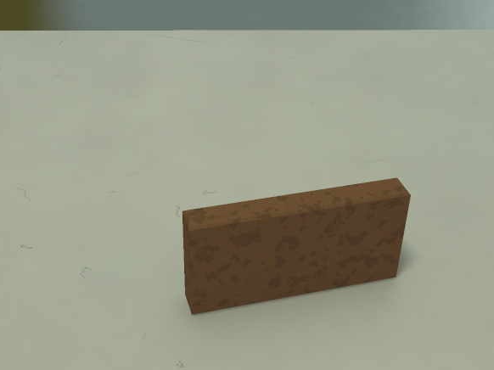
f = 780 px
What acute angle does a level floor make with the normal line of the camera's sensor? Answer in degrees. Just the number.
35

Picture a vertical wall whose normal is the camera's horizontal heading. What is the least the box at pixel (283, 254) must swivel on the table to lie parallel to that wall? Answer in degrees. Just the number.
16

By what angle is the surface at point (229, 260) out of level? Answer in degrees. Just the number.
90

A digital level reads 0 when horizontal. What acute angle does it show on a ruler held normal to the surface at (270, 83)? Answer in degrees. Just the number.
90

